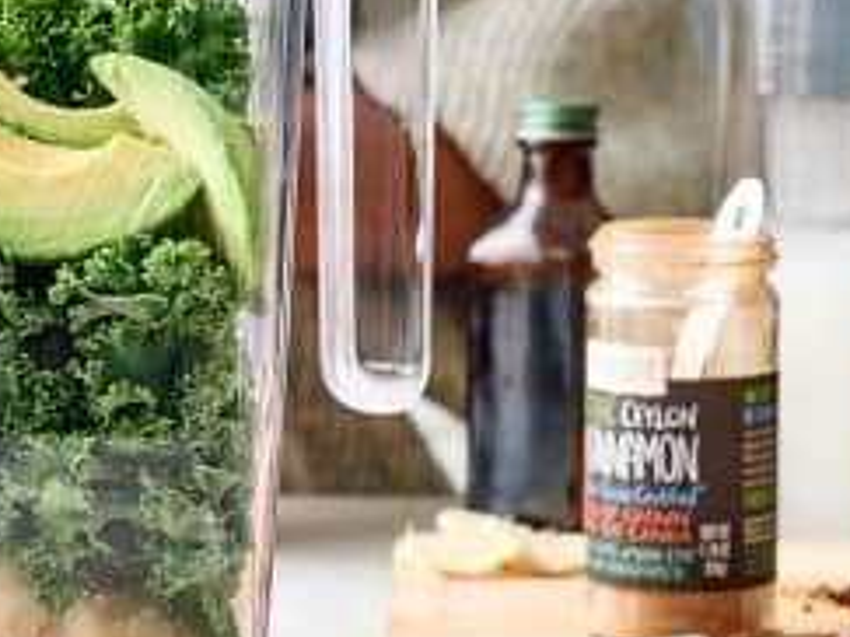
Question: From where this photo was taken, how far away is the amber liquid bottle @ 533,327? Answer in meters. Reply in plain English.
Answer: The amber liquid bottle @ 533,327 lies at roughly 1.559 m from the camera.

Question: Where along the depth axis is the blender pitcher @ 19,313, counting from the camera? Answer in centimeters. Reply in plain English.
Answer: The blender pitcher @ 19,313 has a depth from the camera of 110.1 cm.

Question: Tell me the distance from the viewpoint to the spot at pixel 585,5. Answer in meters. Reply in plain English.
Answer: The estimated depth of the spot at pixel 585,5 from the camera is 1.816 m.

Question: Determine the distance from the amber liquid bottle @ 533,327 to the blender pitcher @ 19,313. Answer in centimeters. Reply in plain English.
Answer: Straight-line distance, the amber liquid bottle @ 533,327 to the blender pitcher @ 19,313: 47.7 cm.

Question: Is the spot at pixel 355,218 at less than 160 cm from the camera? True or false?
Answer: True.

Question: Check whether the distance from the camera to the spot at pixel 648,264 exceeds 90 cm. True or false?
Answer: True.

